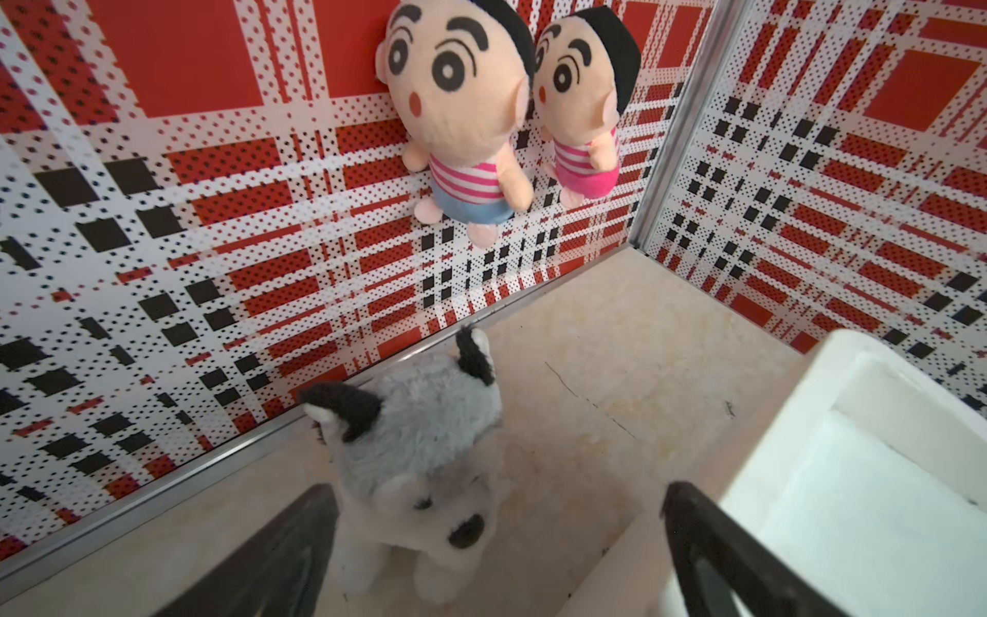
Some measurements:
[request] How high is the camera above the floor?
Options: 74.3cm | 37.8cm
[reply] 37.8cm
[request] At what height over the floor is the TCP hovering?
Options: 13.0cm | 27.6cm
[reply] 27.6cm
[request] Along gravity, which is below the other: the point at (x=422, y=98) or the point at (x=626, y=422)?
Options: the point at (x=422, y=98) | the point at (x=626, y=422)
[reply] the point at (x=626, y=422)
